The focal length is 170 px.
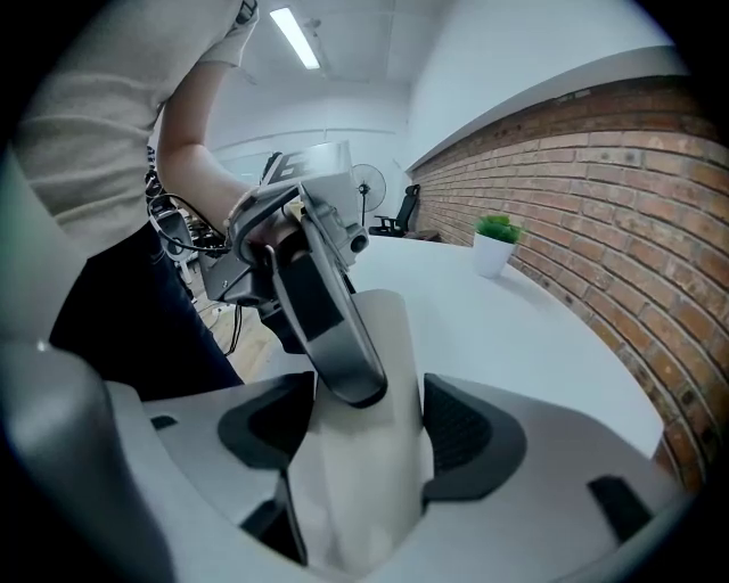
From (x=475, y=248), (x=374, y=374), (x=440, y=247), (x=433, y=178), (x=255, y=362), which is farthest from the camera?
(x=433, y=178)

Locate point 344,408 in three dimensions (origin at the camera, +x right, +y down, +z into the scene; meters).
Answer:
(-0.011, 0.054, 0.071)

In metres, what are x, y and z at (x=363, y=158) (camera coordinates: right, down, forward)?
(-0.075, -2.427, 2.660)

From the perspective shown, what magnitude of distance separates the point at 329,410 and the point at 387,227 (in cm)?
265.1

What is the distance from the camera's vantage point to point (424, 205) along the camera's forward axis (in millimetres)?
1989

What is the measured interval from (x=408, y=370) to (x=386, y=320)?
0.106 feet

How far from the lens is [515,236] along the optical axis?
1.039 feet

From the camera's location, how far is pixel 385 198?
2.99 meters

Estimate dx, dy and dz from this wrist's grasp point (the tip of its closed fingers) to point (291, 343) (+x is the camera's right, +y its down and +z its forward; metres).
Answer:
(-0.072, -0.001, 0.057)

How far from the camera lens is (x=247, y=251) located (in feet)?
0.34

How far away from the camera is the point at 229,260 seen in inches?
4.41

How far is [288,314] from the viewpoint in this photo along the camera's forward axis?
0.274 ft

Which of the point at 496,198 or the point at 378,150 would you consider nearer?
the point at 496,198

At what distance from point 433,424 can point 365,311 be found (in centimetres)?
7.3

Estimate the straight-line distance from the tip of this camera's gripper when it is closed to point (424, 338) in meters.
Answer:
0.12

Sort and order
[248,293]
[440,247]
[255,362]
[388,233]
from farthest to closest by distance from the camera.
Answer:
[388,233] > [255,362] > [440,247] > [248,293]

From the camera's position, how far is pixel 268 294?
135 mm

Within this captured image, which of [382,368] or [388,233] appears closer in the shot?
[382,368]

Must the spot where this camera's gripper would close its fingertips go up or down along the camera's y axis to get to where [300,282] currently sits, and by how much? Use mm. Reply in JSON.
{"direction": "up", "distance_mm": 58}

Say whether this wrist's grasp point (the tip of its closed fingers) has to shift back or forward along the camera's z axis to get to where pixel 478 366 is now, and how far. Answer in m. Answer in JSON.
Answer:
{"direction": "forward", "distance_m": 0.060}

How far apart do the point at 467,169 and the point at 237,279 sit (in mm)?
1480

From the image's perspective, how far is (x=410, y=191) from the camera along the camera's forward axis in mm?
2299

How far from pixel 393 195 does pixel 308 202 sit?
337.7cm

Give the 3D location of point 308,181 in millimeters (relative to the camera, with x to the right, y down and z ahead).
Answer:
(-39, -72, 97)

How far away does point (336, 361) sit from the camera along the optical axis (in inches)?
3.04

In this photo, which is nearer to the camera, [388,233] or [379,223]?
[388,233]

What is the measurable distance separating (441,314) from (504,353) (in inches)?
4.03
